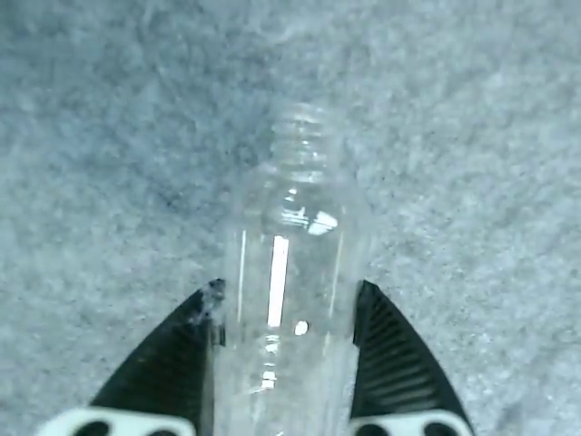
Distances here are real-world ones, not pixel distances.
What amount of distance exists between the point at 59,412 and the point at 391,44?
0.18m

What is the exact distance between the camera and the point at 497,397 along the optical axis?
16.1cm

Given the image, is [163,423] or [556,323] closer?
[163,423]

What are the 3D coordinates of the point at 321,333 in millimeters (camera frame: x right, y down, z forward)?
(7, 38, 136)

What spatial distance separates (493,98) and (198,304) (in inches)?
4.07

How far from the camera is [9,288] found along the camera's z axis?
13.8 cm

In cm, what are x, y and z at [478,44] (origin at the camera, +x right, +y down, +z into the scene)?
(5.0, -4.9, 11.6)

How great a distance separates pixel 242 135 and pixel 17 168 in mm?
69

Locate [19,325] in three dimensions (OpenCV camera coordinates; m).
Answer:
(-0.099, 0.038, 0.144)

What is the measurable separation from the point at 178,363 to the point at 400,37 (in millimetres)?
102

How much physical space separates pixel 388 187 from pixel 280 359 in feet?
0.22

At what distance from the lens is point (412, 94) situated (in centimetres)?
12.0

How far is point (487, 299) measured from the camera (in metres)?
0.15

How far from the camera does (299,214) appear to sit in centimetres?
12.3

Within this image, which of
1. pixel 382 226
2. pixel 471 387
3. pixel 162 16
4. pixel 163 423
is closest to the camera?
pixel 163 423

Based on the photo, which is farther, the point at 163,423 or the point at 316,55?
the point at 316,55

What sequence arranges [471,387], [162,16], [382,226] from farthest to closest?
[471,387]
[382,226]
[162,16]

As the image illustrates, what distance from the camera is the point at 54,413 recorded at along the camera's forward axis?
0.16m

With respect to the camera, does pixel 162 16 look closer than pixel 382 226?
Yes

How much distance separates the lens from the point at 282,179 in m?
0.12

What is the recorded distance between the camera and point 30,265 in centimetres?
13.6

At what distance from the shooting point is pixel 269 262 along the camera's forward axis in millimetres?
128

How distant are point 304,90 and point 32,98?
3.07 inches
